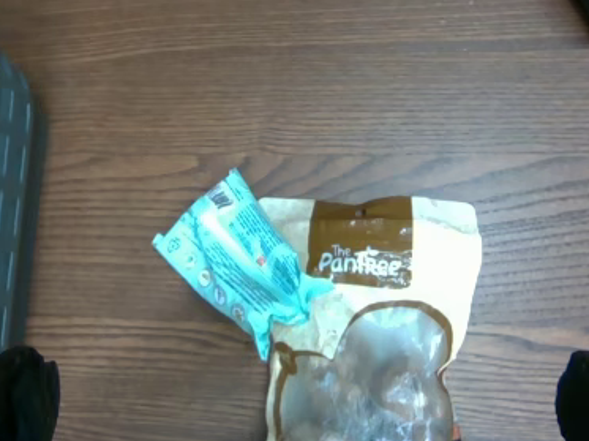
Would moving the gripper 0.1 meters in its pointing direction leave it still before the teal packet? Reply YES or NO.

YES

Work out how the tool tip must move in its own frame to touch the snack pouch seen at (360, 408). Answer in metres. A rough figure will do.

right: 0.04 meters, down: 0.18 meters and forward: 0.15 meters

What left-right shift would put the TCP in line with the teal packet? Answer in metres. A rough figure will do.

left: 0.05 meters

